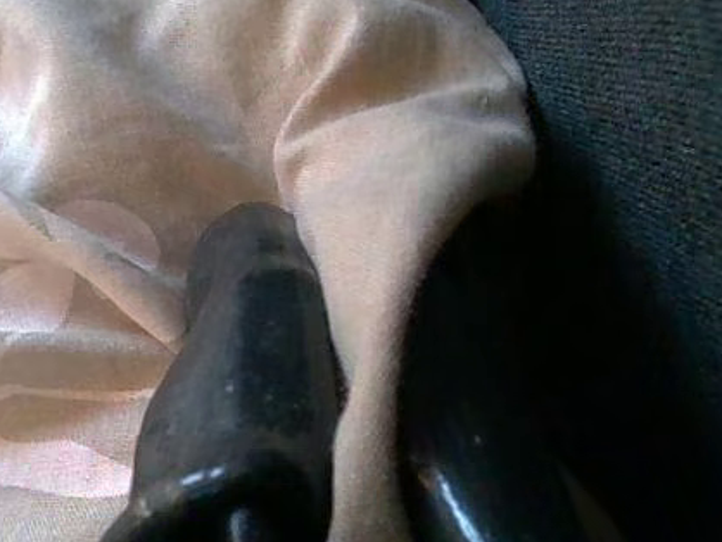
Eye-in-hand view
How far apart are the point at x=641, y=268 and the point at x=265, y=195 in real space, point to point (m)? 0.050
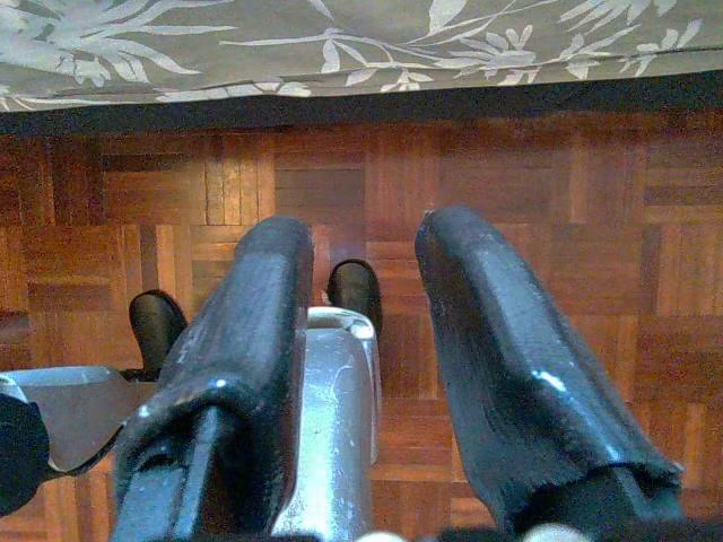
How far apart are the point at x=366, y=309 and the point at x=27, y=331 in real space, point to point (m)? 0.563
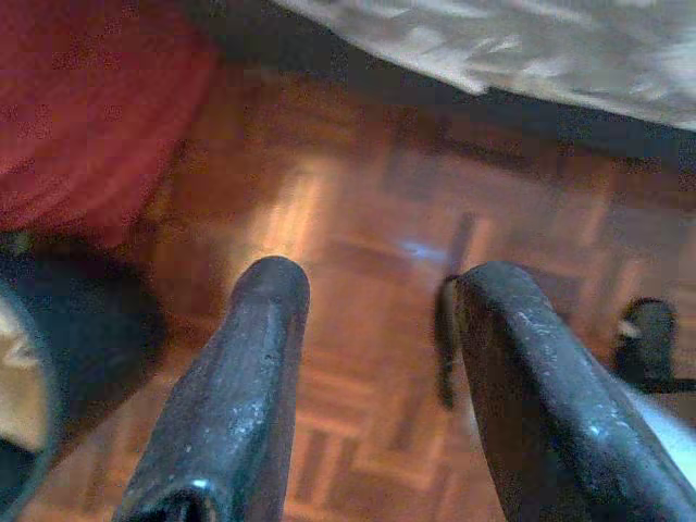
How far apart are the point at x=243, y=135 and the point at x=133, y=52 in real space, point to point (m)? 0.235
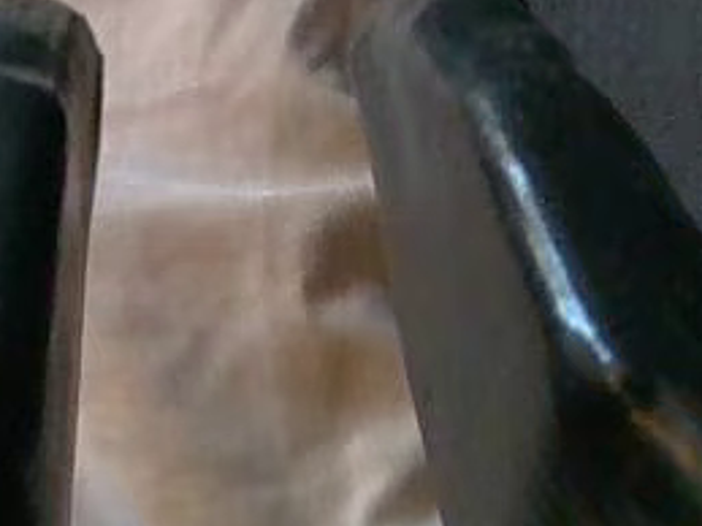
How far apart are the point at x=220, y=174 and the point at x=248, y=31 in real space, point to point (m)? 0.038
